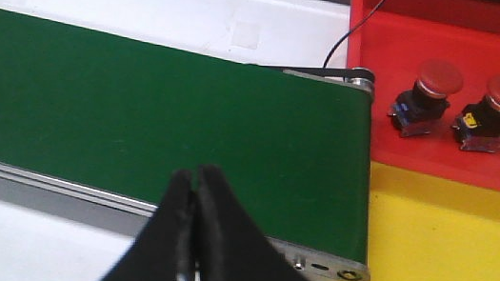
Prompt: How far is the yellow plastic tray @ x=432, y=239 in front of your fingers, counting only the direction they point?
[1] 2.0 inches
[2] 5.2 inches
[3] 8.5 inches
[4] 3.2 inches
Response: 3

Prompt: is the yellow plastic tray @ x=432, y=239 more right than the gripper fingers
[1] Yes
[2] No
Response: 1

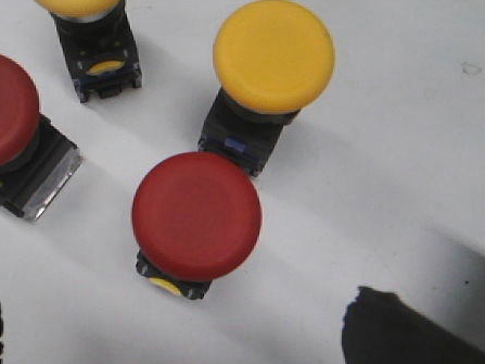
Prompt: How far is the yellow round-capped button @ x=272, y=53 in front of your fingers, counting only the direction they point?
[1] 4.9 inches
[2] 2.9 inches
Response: 2

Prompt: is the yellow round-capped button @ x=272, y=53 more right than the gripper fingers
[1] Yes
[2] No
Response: 1

